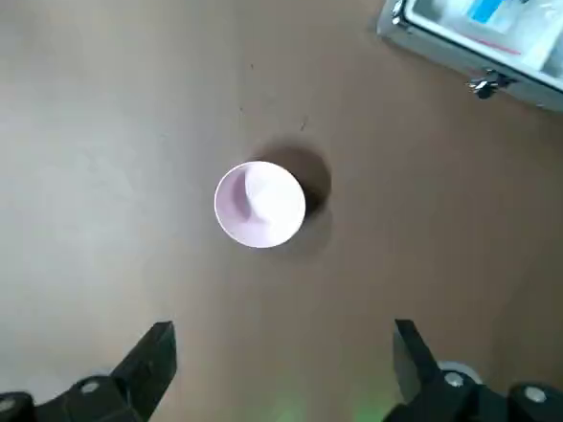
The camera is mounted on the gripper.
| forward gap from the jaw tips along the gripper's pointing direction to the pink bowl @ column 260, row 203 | 37.2 cm |
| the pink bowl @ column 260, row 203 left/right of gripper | left |
